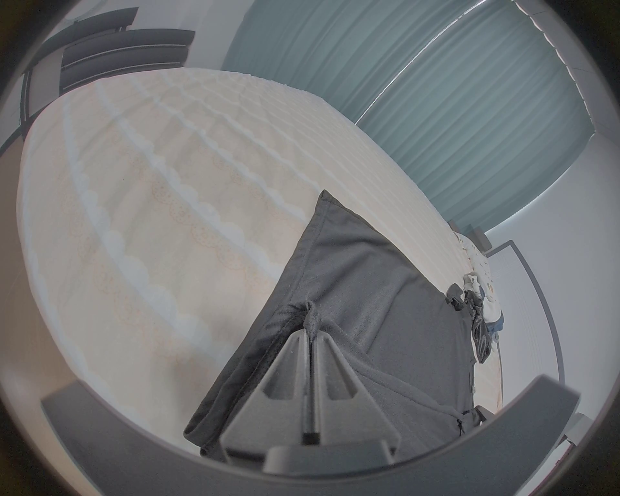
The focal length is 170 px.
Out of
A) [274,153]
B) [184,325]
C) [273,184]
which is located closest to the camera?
[184,325]

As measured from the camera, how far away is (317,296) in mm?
145

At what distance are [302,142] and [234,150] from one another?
0.567ft

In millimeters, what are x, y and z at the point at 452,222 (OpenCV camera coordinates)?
(1488, -269, 1410)

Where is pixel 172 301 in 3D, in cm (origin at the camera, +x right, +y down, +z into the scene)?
(-9.1, 3.5, 8.9)

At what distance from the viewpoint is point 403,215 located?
437mm

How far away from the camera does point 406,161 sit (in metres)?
1.26

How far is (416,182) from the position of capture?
4.391 ft

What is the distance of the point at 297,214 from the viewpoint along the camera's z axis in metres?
0.20

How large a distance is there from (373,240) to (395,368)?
174 millimetres

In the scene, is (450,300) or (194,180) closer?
(194,180)

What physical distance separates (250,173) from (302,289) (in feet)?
0.49

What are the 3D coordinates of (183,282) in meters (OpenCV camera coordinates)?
(-0.088, 0.024, 0.099)

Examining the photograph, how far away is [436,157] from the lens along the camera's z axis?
1.13 meters

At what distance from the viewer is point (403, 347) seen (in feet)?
0.56

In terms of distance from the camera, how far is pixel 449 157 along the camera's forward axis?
107.3 centimetres

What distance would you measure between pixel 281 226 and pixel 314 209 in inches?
2.51

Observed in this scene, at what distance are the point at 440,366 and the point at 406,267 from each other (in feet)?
0.59

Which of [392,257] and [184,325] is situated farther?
[392,257]

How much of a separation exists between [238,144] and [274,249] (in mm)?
169

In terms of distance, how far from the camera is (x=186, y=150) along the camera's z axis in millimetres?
148

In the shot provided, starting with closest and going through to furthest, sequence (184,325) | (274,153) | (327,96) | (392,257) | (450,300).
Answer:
(184,325), (274,153), (392,257), (450,300), (327,96)

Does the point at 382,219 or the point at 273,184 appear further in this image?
the point at 382,219
